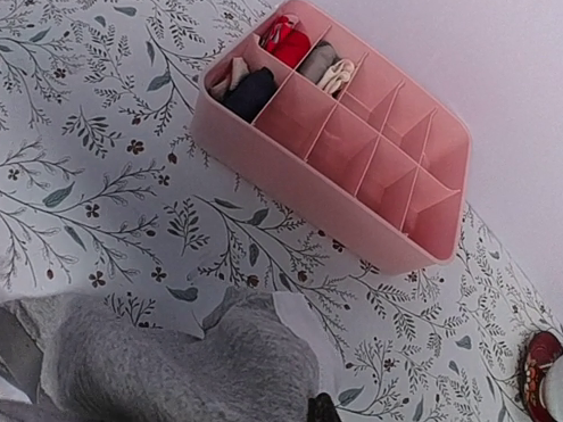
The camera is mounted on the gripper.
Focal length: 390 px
Give an estimate of the distance between the point at (292, 127) and the point at (265, 35).
[a] 34.8cm
[b] 19.8cm
[c] 11.2cm
=> [c] 11.2cm
What's the distance to the point at (523, 253) from the camera position?
[a] 95.5cm
[b] 53.8cm
=> [b] 53.8cm
Please tell me the depth of the point at (532, 2) as seen from the camera.
[a] 33.2cm
[b] 60.4cm
=> [a] 33.2cm
Find the real distance, not the image one, between the point at (63, 230) and the point at (523, 253).
[a] 14.4cm
[b] 30.1cm
[c] 131.5cm
[d] 62.9cm
=> [d] 62.9cm
Would the point at (292, 127) be more than 21cm from the camera in this shot?
[a] Yes
[b] No
=> [a] Yes
Let me know the depth of the point at (63, 230).
[a] 55.7cm
[b] 16.4cm
[c] 30.2cm
=> [c] 30.2cm
